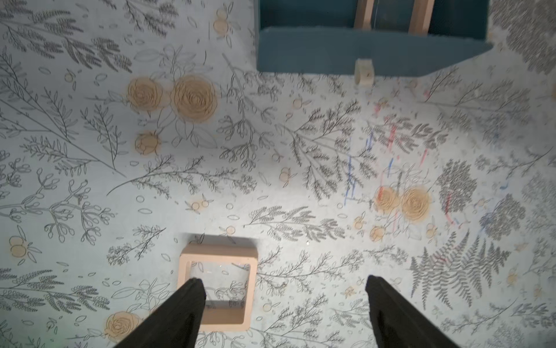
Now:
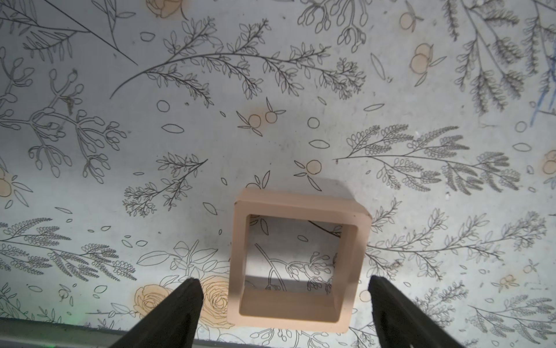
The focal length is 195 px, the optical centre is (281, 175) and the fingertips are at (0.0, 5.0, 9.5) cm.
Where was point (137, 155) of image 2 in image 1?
[120, 227]
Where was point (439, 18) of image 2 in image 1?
[291, 156]
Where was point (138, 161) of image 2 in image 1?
[120, 231]
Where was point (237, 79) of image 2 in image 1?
[185, 184]
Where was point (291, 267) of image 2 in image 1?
[218, 291]
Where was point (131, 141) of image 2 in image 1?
[117, 219]
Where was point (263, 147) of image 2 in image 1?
[200, 220]
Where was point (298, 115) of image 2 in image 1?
[221, 202]
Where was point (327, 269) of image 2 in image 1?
[241, 291]
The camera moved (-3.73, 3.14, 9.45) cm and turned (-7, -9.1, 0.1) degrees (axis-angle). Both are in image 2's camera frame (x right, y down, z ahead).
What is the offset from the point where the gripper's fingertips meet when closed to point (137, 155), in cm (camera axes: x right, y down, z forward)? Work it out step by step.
Same point in image 1: (120, 227)
Lens distortion: small, but non-square pixels can throw off triangulation
Depth by eye ~ 10.6 cm
Right of the camera = (x - centre x) * depth / focal length = (137 - 281) * 10.6 / 195 = -7.8 cm
Down from the camera = (y - centre y) * depth / focal length = (155 - 175) * 10.6 / 195 = -1.1 cm
Offset = (right, down, depth) - fingertips = (-7.8, -1.1, 10.6) - (0.0, 5.0, 9.5) = (-7.8, -6.1, 1.1) cm
Would the fingertips close on that exact spot? no
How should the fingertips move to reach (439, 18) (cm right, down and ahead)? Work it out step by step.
Same point in image 1: (291, 156)
Lens distortion: small
Corrected for the turn = (291, 156) rotated by (7, 9.1, -0.1) degrees = (323, 131)
Disparity in x = 323 - 439 = -116 px
Pixels from centre = 323 - 281 = 42 px
Depth = (focal length * move right - pixels from centre * move ahead) / disparity = (195 * (-3.73) - 42 * 9.45) / (-116) = (-727.35 - 396.9) / (-116) = -1124.25 / (-116) = 9.7 cm
Right of the camera ~ 7.8 cm
Down from the camera ~ -7.3 cm
Offset = (right, down, depth) - fingertips = (7.8, -7.3, 9.7) - (0.0, 5.0, 9.5) = (7.8, -12.3, 0.2) cm
Would the fingertips close on that exact spot? no
